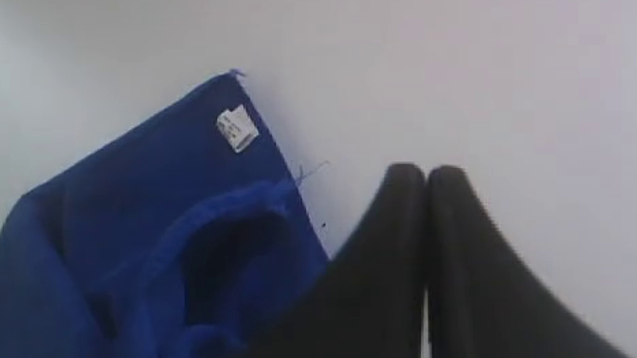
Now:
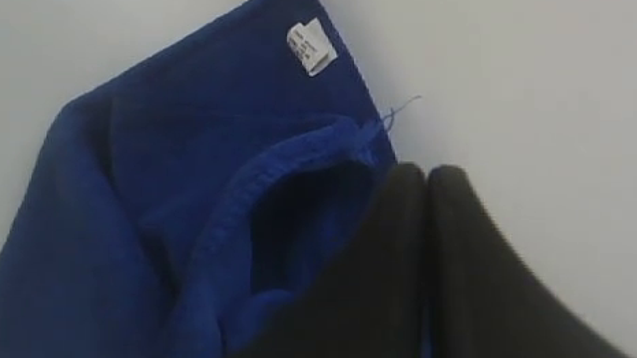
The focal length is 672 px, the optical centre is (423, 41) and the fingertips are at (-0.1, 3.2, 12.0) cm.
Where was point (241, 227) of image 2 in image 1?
[176, 264]
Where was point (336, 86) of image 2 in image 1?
[258, 161]
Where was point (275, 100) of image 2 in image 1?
[206, 174]
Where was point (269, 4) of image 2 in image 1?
[201, 97]
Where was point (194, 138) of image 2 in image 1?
[135, 211]
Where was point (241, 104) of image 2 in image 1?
[176, 180]
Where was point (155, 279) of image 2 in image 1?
[97, 330]
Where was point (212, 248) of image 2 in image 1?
[151, 276]
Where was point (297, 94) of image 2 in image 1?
[224, 169]
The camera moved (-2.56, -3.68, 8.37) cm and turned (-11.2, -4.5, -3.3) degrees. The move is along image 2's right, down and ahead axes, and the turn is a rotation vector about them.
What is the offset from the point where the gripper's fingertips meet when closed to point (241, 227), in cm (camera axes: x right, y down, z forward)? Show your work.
Match in image 1: (176, 264)
Lens distortion: small
Without the rotation = (176, 264) rotated by (11.2, 4.5, 3.3) degrees = (235, 110)
Disparity in y = 110 − 227 = -117 px
Pixels from centre = 110 − 41 = 69 px
Depth = (focal length × move down − pixels from centre × move ahead) / disparity = (672 × (-3.68) − 69 × 8.37) / (-117) = (-2472.96 − 577.53) / (-117) = -3050.49 / (-117) = 26.1 cm
Right of the camera = (x − centre x) × depth / focal length = (241 − 423) × 26.1 / 672 = -7.1 cm
Down from the camera = (y − centre y) × depth / focal length = (227 − 41) × 26.1 / 672 = 7.2 cm
From the fingertips = (right, down, depth) − fingertips = (-7.1, 7.2, 26.1) − (-0.1, 3.2, 12.0) = (-7.0, 4.0, 14.1) cm
Between the fingers? no
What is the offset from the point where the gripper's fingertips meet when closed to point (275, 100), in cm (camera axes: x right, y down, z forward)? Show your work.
Match in image 1: (206, 174)
Lens distortion: small
Without the rotation = (206, 174) rotated by (11.2, 4.5, 3.3) degrees = (263, 29)
Disparity in y = 29 − 100 = -71 px
Pixels from centre = 29 − 41 = -12 px
Depth = (focal length × move down − pixels from centre × move ahead) / disparity = (672 × (-3.68) − (-12) × 8.37) / (-71) = (-2472.96 − (-100.44)) / (-71) = -2372.52 / (-71) = 33.4 cm
Right of the camera = (x − centre x) × depth / focal length = (275 − 423) × 33.4 / 672 = -7.4 cm
Down from the camera = (y − centre y) × depth / focal length = (100 − 41) × 33.4 / 672 = 2.9 cm
From the fingertips = (right, down, depth) − fingertips = (-7.4, 2.9, 33.4) − (-0.1, 3.2, 12.0) = (-7.3, -0.3, 21.4) cm
Between the fingers? no
